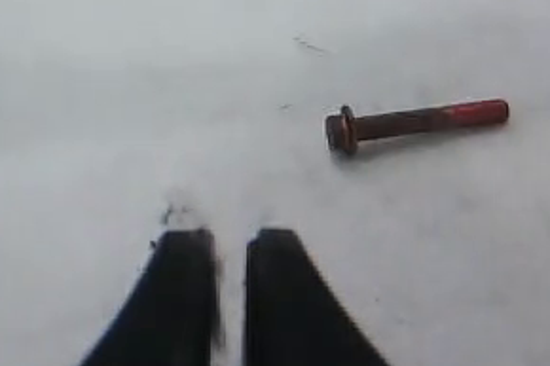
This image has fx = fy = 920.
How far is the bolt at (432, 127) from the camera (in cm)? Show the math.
True span ≈ 6.9 cm
Opposite edges: (327, 132), (499, 124)
Span in the image = √((499 - 327)² + (132 - 124)²) = 172 px
Distance from the camera = focal length × true span / span in the image = 920 × 6.9 / 172 = 36.9 cm
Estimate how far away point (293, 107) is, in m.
0.39
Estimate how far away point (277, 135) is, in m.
0.38
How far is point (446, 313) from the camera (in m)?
0.30
